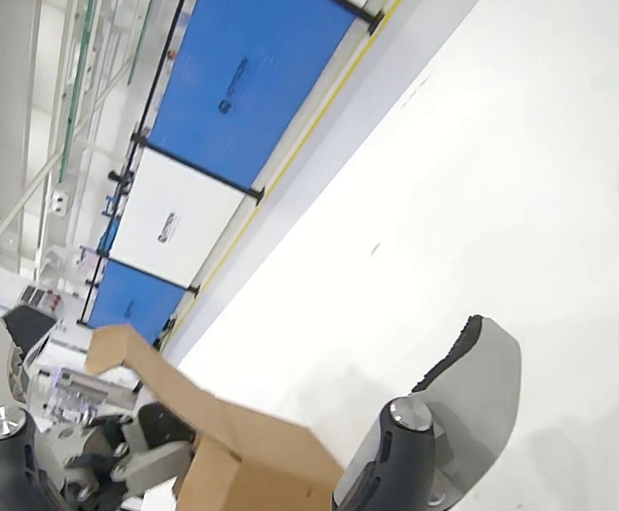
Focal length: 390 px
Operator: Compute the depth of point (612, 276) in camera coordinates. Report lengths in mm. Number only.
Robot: 169
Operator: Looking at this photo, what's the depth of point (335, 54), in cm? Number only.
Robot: 277.3
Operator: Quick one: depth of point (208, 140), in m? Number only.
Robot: 2.979
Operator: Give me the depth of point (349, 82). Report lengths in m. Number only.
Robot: 2.624
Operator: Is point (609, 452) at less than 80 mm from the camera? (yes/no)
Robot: no
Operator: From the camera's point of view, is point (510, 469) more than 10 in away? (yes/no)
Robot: no
